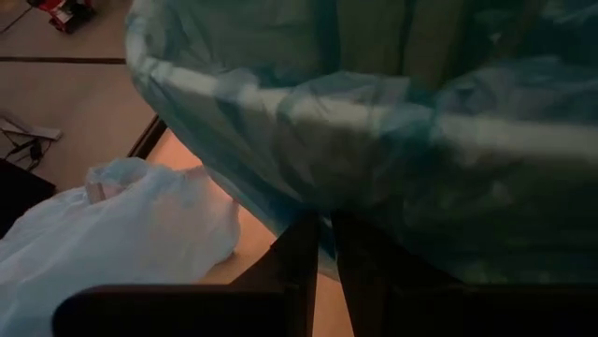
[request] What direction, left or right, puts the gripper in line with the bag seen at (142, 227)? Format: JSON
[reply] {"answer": "left"}
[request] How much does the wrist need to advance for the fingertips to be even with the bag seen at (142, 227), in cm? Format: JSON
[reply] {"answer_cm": 12.0}
